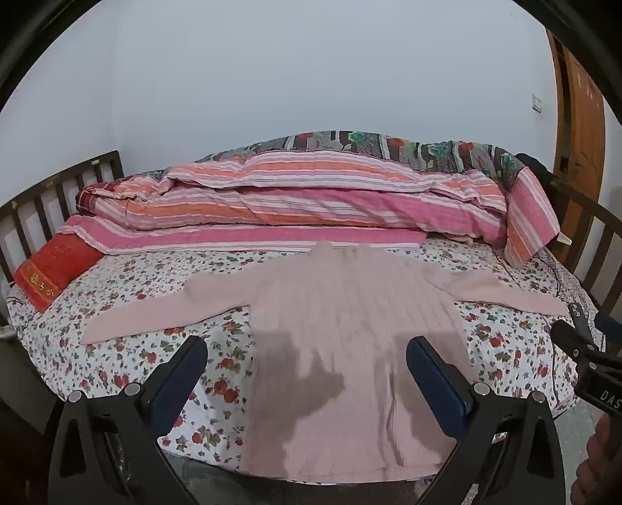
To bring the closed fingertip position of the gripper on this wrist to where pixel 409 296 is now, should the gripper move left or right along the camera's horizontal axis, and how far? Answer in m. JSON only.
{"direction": "right", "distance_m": 0.193}

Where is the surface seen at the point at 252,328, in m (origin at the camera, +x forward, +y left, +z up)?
(0.367, 0.087, -0.093)

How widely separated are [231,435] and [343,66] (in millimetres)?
1014

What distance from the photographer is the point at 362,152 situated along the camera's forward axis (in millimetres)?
653

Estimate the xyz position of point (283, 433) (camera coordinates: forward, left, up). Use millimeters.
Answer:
(238, 29, -197)

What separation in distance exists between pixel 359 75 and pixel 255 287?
0.776 metres

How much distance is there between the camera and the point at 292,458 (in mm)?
209

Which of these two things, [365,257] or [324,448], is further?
[365,257]

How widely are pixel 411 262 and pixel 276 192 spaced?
0.389 m

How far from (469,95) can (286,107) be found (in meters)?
0.717

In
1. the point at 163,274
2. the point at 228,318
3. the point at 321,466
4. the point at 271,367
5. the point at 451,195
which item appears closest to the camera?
the point at 321,466

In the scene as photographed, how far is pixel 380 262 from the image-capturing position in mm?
526

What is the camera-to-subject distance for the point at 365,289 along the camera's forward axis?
1.469 feet

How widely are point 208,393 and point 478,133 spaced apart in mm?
1114

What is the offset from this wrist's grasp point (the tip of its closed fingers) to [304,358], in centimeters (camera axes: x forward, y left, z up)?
(19.0, 0.4, -9.0)

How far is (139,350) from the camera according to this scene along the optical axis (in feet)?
1.028

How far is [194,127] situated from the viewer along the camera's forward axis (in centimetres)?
78.5

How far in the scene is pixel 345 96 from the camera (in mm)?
656

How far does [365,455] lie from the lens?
0.205m

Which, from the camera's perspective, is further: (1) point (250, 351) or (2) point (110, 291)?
(2) point (110, 291)

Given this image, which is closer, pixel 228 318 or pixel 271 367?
pixel 271 367

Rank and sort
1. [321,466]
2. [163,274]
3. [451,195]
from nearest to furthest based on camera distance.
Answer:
[321,466]
[163,274]
[451,195]

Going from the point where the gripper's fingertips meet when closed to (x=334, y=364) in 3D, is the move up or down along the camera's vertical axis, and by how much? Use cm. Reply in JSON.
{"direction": "down", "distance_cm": 9.6}

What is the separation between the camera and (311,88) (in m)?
0.659

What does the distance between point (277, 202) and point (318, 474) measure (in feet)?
1.950

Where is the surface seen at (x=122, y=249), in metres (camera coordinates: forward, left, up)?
(0.601, 0.599, 0.065)

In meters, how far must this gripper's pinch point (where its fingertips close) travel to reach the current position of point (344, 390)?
0.200
